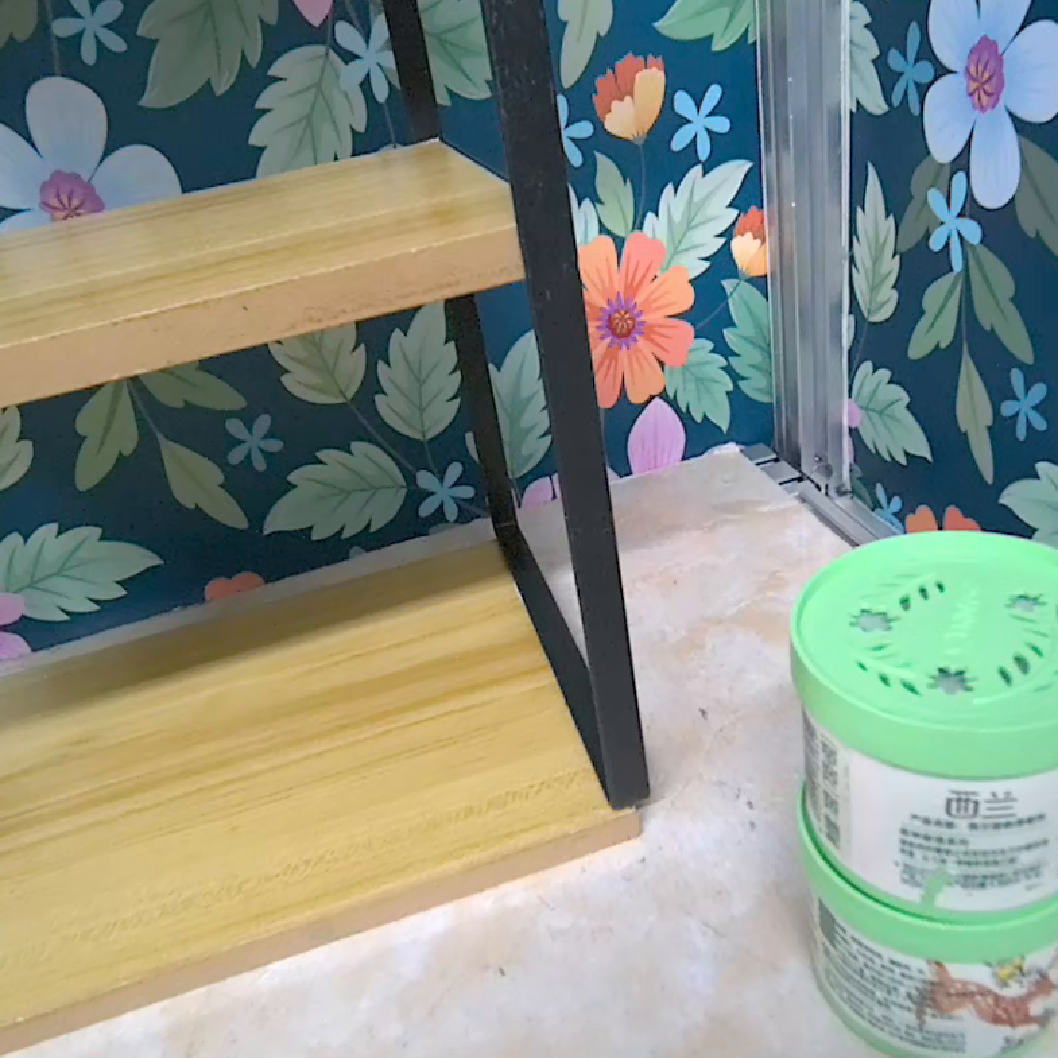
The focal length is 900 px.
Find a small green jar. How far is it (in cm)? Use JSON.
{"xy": [965, 642], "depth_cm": 18.9}
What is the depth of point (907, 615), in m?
0.20
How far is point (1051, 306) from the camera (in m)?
0.36
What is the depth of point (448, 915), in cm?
27.8
